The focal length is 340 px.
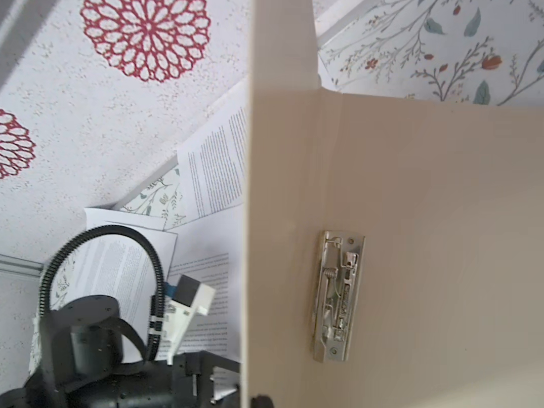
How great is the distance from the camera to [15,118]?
541 millimetres

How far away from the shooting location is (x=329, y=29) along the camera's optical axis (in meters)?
0.504

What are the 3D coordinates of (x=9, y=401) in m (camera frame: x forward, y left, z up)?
(0.275, 0.231, -0.163)

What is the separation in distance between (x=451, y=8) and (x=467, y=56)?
66mm

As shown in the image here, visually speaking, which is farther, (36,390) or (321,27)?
(321,27)

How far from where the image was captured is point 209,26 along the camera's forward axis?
1.633 ft

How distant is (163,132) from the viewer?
633 mm

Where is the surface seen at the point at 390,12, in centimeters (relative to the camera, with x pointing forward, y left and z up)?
(44.7, -14.5, 22.2)

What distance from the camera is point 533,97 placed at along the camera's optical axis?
1.063 feet

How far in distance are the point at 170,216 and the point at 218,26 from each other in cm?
29.4

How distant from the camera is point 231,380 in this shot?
14.44 inches

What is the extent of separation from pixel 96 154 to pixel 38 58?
0.195 meters

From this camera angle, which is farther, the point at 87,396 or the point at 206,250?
the point at 206,250

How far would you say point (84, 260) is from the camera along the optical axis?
728 mm

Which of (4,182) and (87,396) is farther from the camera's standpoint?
(4,182)

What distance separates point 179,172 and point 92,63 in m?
0.207

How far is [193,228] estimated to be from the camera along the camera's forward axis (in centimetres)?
54.5

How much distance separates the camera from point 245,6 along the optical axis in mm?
486

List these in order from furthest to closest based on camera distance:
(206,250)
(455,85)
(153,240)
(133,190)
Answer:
(133,190) → (153,240) → (206,250) → (455,85)

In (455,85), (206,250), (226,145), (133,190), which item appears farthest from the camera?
(133,190)

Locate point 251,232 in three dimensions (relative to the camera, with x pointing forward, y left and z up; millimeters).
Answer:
(80, 5, -6)

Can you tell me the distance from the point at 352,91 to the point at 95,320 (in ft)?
1.238

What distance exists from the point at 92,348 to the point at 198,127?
0.417m
